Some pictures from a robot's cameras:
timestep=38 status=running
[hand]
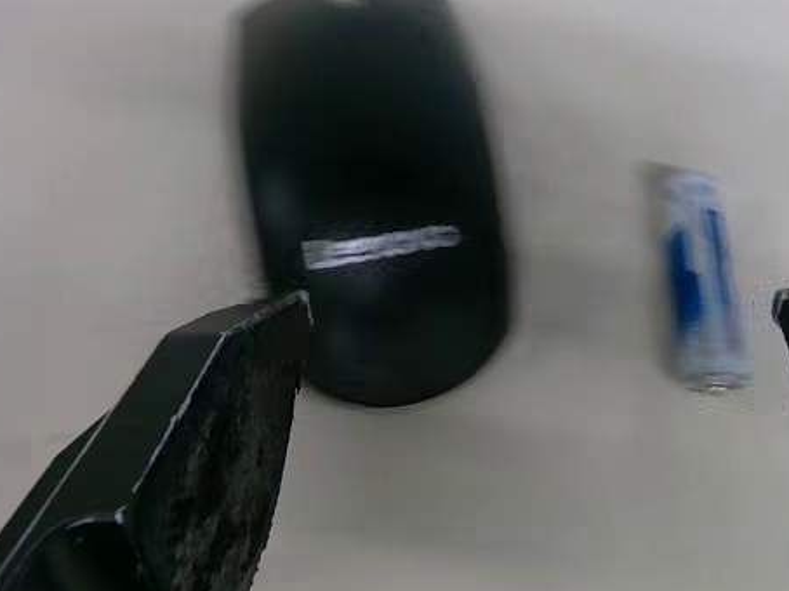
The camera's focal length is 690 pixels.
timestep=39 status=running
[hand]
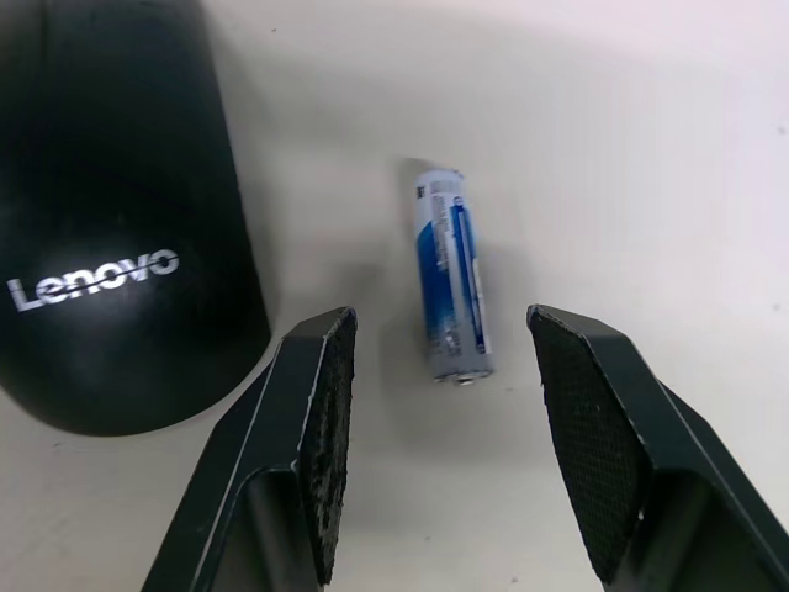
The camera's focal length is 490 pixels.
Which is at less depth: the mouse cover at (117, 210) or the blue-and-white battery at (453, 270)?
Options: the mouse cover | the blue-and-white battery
the mouse cover
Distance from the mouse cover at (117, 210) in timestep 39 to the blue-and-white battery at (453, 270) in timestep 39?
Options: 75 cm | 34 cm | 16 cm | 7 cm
7 cm
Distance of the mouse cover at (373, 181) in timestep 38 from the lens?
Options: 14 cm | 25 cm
14 cm
